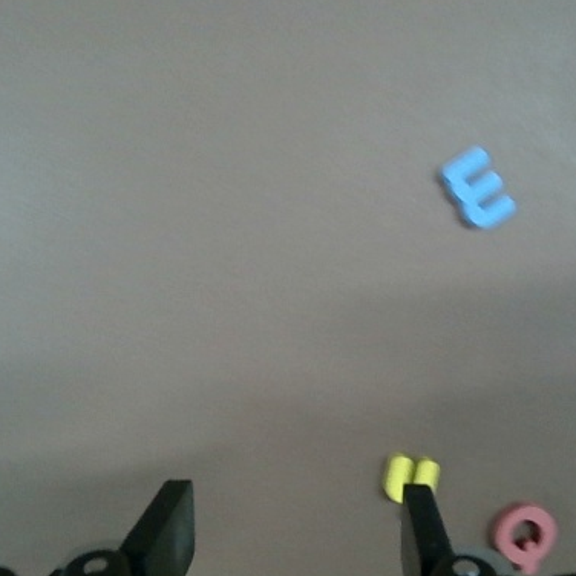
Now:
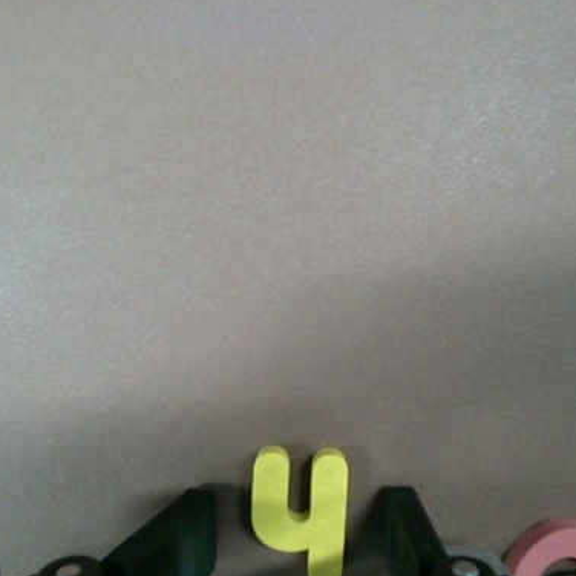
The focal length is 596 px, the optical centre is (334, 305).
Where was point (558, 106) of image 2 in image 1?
[556, 307]
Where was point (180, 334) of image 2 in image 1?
[364, 395]
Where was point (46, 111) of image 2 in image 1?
[318, 279]
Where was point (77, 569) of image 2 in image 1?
on the gripper
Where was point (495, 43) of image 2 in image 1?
[532, 274]
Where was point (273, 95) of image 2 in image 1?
[426, 286]
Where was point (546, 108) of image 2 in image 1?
[550, 307]
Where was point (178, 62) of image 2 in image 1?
[385, 263]
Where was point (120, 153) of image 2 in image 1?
[350, 304]
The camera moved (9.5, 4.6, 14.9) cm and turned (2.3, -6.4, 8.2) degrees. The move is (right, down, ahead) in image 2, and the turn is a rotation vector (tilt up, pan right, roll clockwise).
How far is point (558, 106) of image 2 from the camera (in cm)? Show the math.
In image 1: (556, 307)
Lens distortion: small
With the camera's turn undone = (556, 307) rotated by (-2.3, 6.4, -8.2) degrees = (635, 293)
Shift in y = 293 - 106 = 187 px
Pixels from centre = 293 - 305 = -12 px
Depth = (focal length * move down - pixels from centre * move ahead) / shift = (596 * 4.6 - (-12) * 14.9) / 187 = (2741.6 - (-178.8)) / 187 = 2920.4 / 187 = 15.6 cm
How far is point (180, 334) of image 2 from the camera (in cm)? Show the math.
In image 1: (364, 395)
Lens distortion: small
With the camera's turn undone = (364, 395) rotated by (-2.3, 6.4, -8.2) degrees = (446, 411)
Shift in x = 446 - 180 = 266 px
Pixels from centre = 446 - 334 = 112 px
Depth = (focal length * move right - pixels from centre * move ahead) / shift = (596 * 9.5 - 112 * 14.9) / 266 = (5662 - 1668.8) / 266 = 3993.2 / 266 = 15.0 cm
